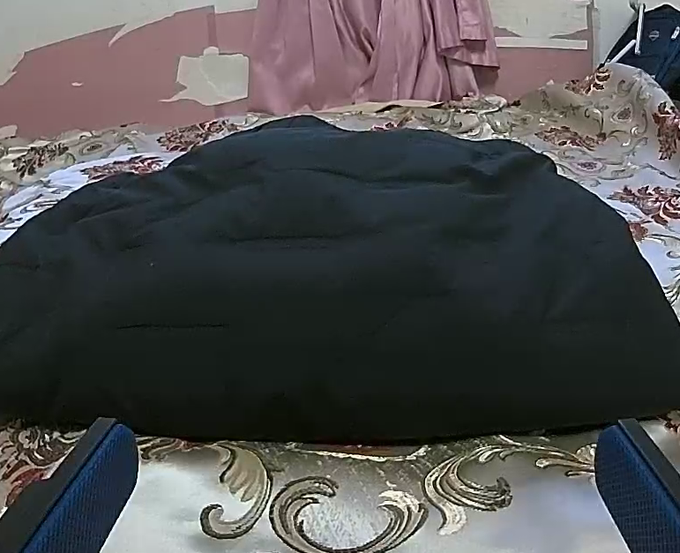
Tell me the distance from the viewpoint to the surface at (137, 392).
[1] 0.30 m
[2] 0.15 m
[3] 1.21 m
[4] 0.60 m
Answer: 1
From where this photo was taken, how far away is the surface at (279, 98)?
[1] 1.01 m
[2] 1.47 m
[3] 2.14 m
Answer: 2
Based on this photo, what's the distance between the surface at (479, 325) and the surface at (663, 184)?
[1] 0.83 m
[2] 1.18 m
Answer: 1
